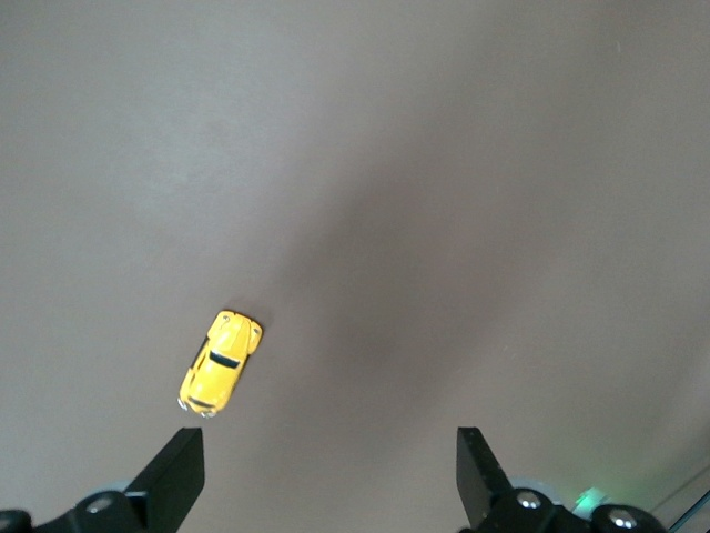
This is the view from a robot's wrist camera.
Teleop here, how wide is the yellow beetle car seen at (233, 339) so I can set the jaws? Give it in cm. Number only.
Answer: 4.6
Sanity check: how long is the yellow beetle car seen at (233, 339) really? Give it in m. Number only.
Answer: 0.107
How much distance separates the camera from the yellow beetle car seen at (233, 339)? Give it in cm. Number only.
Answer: 41.3
